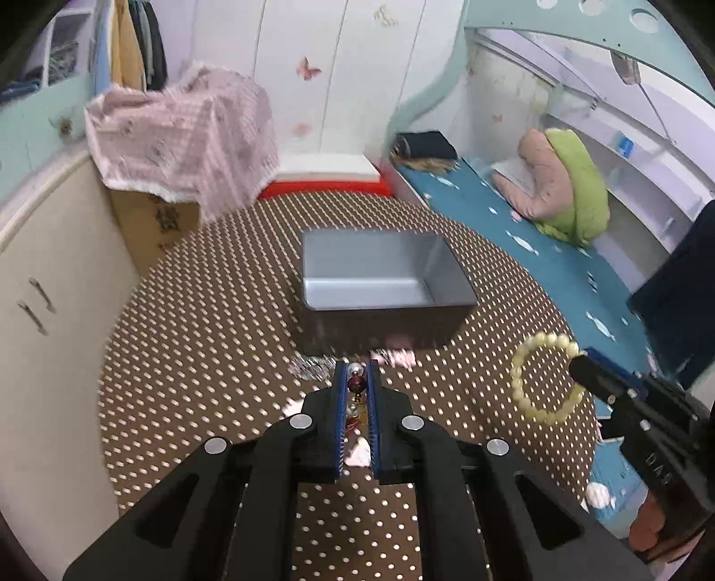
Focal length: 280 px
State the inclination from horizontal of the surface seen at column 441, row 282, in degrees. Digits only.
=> 89
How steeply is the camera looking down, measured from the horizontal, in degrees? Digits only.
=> 46
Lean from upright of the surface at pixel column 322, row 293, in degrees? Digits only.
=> 89
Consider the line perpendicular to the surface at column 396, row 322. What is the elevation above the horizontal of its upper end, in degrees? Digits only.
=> 1
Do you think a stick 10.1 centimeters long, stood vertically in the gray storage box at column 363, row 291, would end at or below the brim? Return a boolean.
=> False
